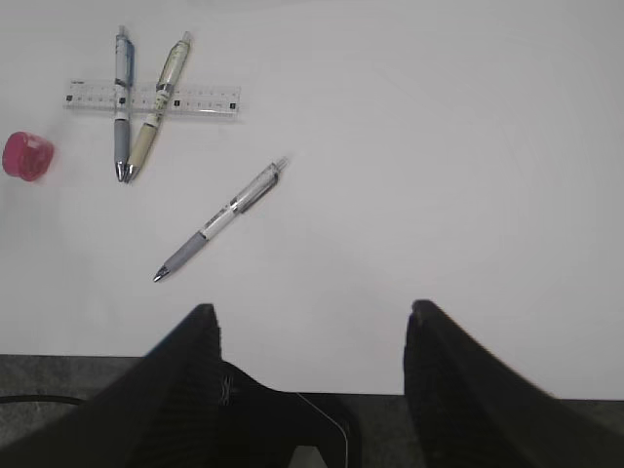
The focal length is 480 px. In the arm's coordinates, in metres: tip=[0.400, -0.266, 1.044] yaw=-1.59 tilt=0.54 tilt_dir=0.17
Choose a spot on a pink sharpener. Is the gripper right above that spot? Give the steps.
Pink sharpener: pixel (26, 156)
Spot straight below the gripper: (340, 279)
Gap right in the picture ≈ -0.265 m
Gap up in the picture ≈ 0.105 m
Picture right, in the arm's axes = (cos(yaw), sin(yaw)) = (cos(-1.59), sin(-1.59)) = (-0.019, -1.000)
Picture up, in the arm's axes = (-sin(yaw), cos(yaw)) = (1.000, -0.019)
Move = gap right × picture right + gap up × picture up = -0.265 × (-0.019, -1.000) + 0.105 × (1.000, -0.019) = (0.110, 0.263) m
New position = tip + move = (0.400, -0.266) + (0.110, 0.263) = (0.510, -0.003) m
Distance to move = √(0.110² + 0.263²) = 0.285 m
Lined up (within 0.02 m)? 0.285 ≥ 0.02, so no
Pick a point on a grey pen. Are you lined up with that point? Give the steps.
Grey pen: pixel (267, 179)
Spot straight below the gripper: (340, 279)
Gap right in the picture ≈ -0.061 m
Gap up in the picture ≈ 0.083 m
Picture right, in the arm's axes = (cos(yaw), sin(yaw)) = (cos(-1.59), sin(-1.59)) = (-0.019, -1.000)
Picture up, in the arm's axes = (-sin(yaw), cos(yaw)) = (1.000, -0.019)
Move = gap right × picture right + gap up × picture up = -0.061 × (-0.019, -1.000) + 0.083 × (1.000, -0.019) = (0.084, 0.059) m
New position = tip + move = (0.400, -0.266) + (0.084, 0.059) = (0.484, -0.207) m
Distance to move = √(0.084² + 0.059²) = 0.103 m
Lined up (within 0.02 m)? 0.103 ≥ 0.02, so no
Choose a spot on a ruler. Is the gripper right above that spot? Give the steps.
Ruler: pixel (85, 95)
Spot straight below the gripper: (340, 279)
Gap right in the picture ≈ -0.226 m
Gap up in the picture ≈ 0.165 m
Picture right, in the arm's axes = (cos(yaw), sin(yaw)) = (cos(-1.59), sin(-1.59)) = (-0.019, -1.000)
Picture up, in the arm's axes = (-sin(yaw), cos(yaw)) = (1.000, -0.019)
Move = gap right × picture right + gap up × picture up = -0.226 × (-0.019, -1.000) + 0.165 × (1.000, -0.019) = (0.169, 0.223) m
New position = tip + move = (0.400, -0.266) + (0.169, 0.223) = (0.569, -0.043) m
Distance to move = √(0.169² + 0.223²) = 0.280 m
Lined up (within 0.02 m)? 0.280 ≥ 0.02, so no
